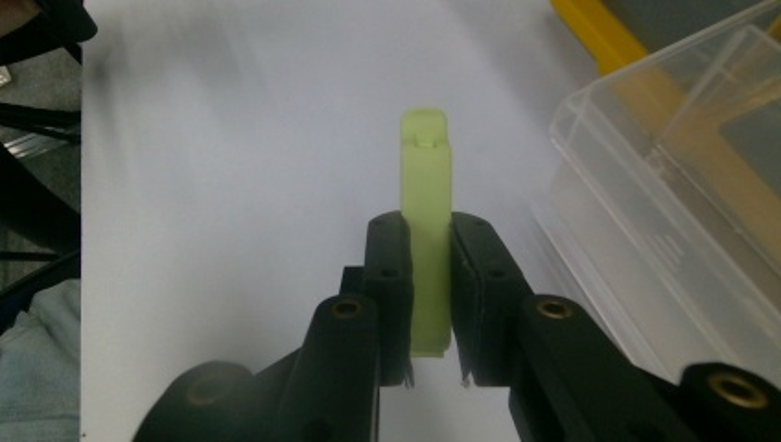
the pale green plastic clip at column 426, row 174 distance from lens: 8.7 centimetres
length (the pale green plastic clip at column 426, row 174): 5.6 centimetres
